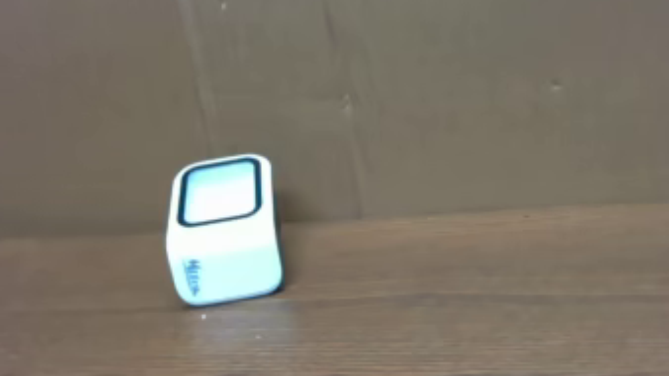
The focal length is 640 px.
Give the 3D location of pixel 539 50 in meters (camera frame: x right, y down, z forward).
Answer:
(0.178, -0.118, 0.555)

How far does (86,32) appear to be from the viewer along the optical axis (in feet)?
2.145

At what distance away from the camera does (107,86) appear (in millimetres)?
671

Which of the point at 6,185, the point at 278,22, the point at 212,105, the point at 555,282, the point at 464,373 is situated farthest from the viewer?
the point at 6,185

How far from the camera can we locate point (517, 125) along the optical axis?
58.5 centimetres

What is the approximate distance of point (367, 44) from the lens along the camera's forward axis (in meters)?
0.590

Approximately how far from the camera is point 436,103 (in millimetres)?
596

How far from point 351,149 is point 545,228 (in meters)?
0.199

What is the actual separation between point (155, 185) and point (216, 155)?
8.4 cm

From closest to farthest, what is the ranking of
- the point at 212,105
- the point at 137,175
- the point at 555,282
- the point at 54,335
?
the point at 555,282 < the point at 54,335 < the point at 212,105 < the point at 137,175

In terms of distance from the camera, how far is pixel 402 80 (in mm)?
595

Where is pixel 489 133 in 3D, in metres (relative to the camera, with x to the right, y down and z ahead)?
(0.145, -0.050, 0.595)

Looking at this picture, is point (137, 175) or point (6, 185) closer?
point (137, 175)

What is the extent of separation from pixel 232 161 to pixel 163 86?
0.418 ft

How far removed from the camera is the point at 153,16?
630mm

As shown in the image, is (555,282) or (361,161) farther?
(361,161)

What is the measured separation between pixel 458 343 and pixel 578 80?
272 mm

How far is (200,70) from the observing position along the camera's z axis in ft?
2.096

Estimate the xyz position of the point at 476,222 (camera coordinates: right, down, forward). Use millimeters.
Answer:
(133, 33, 593)

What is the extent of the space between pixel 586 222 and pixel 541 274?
98 mm

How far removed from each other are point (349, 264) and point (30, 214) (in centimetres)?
41.8

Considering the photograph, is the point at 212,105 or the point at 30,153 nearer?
the point at 212,105

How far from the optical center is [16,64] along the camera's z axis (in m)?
0.688
